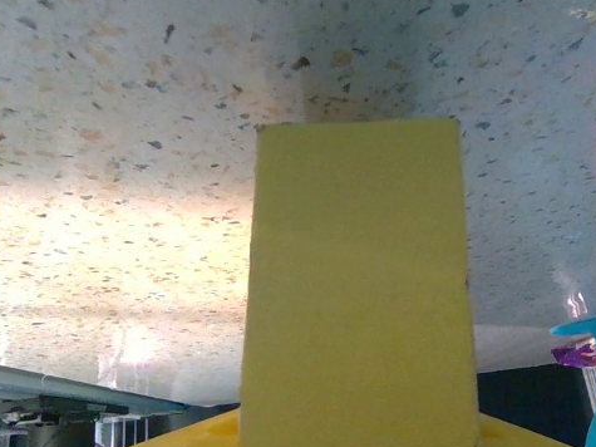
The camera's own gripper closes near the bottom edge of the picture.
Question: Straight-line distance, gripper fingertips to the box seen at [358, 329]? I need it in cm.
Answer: Looks like 3.7 cm.

